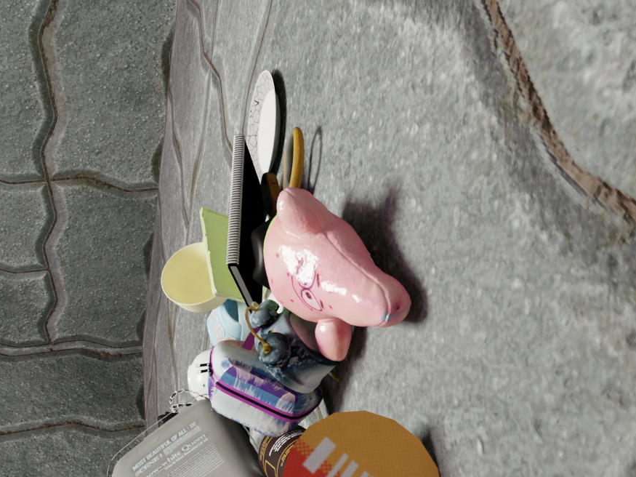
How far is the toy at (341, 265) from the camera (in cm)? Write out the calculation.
Opposite edges: (283, 188), (399, 323)
True span: about 17.2 cm
Span in pixels = sqrt((399 - 283)^2 + (323 - 188)^2) = 178 px
Focal length: about 670 px
Depth = focal length * true span / span in pixels = 670 * 17.2 / 178 = 64.7 cm
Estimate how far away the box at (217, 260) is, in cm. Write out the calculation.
Opposite edges: (211, 209), (227, 299)
True span: about 14.1 cm
Span in pixels = sqrt((227 - 211)^2 + (299 - 209)^2) = 91 px
Depth = focal length * true span / span in pixels = 670 * 14.1 / 91 = 103.8 cm
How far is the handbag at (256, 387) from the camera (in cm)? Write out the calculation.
Opposite edges: (197, 355), (302, 420)
True span: about 14.8 cm
Span in pixels = sqrt((302 - 197)^2 + (420 - 355)^2) = 123 px
Depth = focal length * true span / span in pixels = 670 * 14.8 / 123 = 80.6 cm
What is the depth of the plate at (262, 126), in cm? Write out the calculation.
Opposite edges: (262, 71), (259, 182)
True span: about 17.8 cm
Span in pixels = sqrt((262 - 259)^2 + (182 - 71)^2) = 111 px
Depth = focal length * true span / span in pixels = 670 * 17.8 / 111 = 107.4 cm
